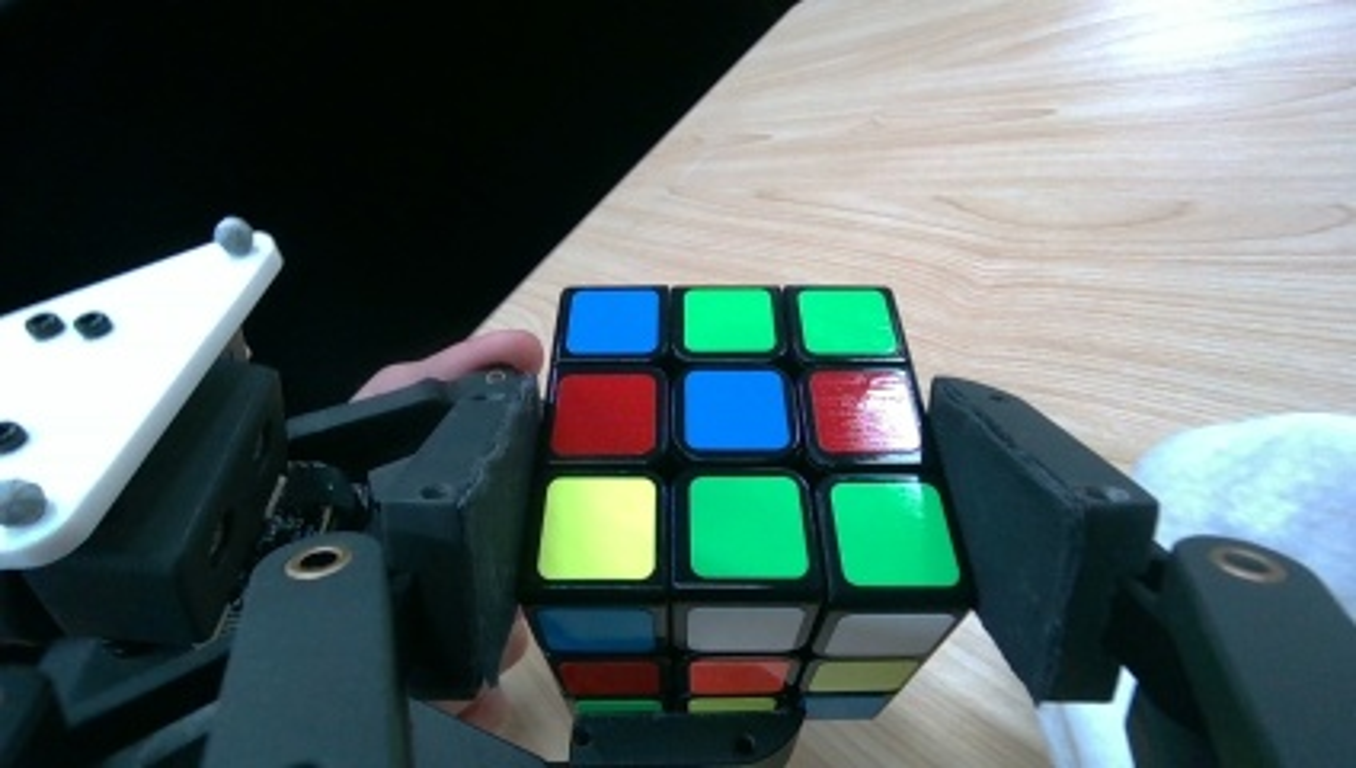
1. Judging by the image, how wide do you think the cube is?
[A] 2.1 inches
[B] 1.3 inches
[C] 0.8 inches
[A]
